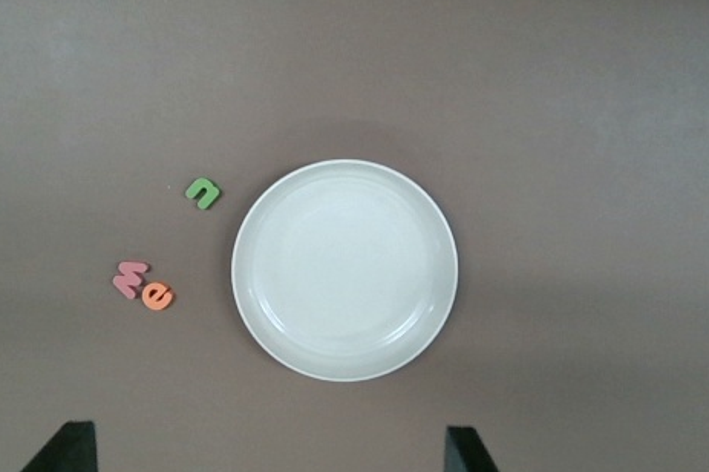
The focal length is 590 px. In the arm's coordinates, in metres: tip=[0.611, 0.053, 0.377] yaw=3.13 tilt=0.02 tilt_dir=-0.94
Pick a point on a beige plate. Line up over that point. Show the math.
Beige plate: at (405, 314)
Where the gripper would land: (304, 249)
Offset right in the picture ≈ 0.091 m
Offset up in the picture ≈ -0.062 m
Picture right, in the arm's axes = (cos(yaw), sin(yaw)) = (cos(3.13), sin(3.13)) = (-1.000, 0.012)
Picture up, in the arm's axes = (-sin(yaw), cos(yaw)) = (-0.012, -1.000)
Move = offset right × picture right + offset up × picture up = 0.091 × (-1.000, 0.012) + (-0.062) × (-0.012, -1.000) = (-0.090, 0.063) m
Goal = tip + move = (0.611, 0.053) + (-0.090, 0.063) = (0.521, 0.116) m
Length of the move = √((-0.090)² + 0.063²) = 0.110 m
Lined up already (within 0.02 m)? 0.110 ≥ 0.02, so no
